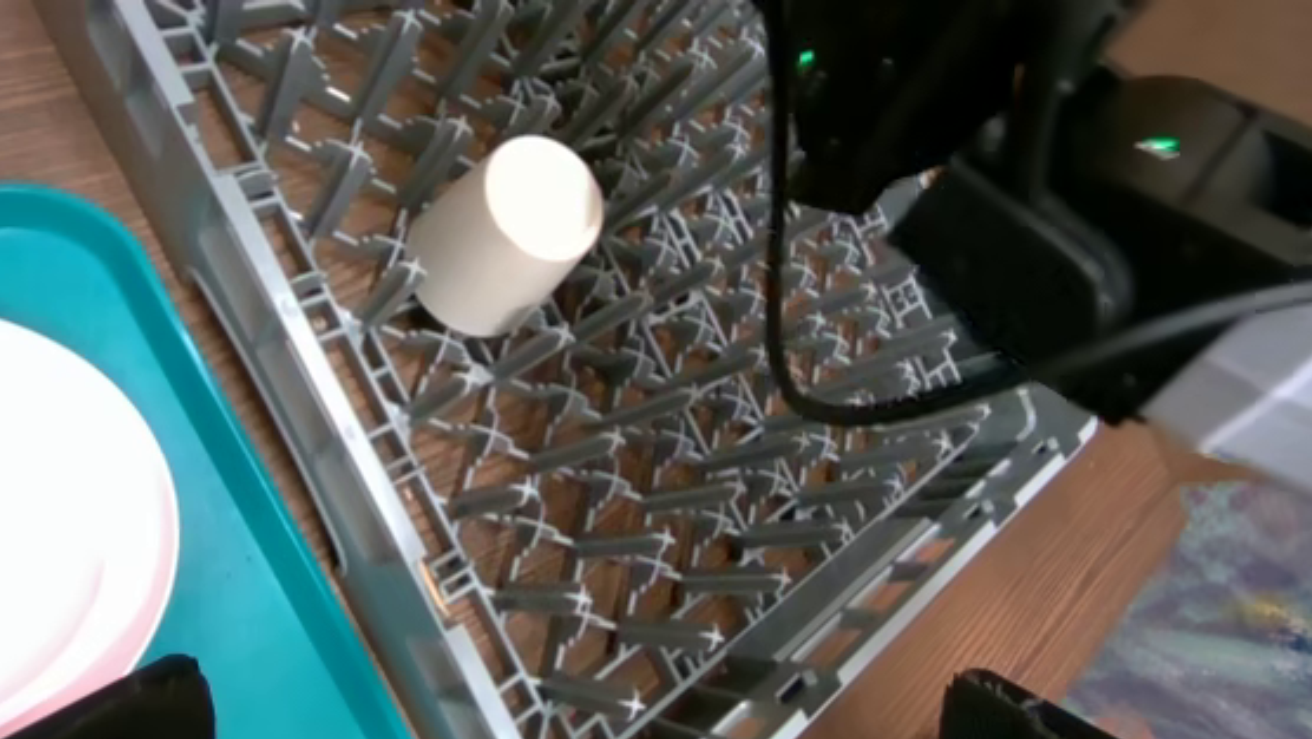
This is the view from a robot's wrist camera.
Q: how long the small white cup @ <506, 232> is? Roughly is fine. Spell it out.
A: ten centimetres
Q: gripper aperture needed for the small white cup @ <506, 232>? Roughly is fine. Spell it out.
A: six centimetres
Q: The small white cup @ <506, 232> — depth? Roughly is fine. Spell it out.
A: thirty-two centimetres
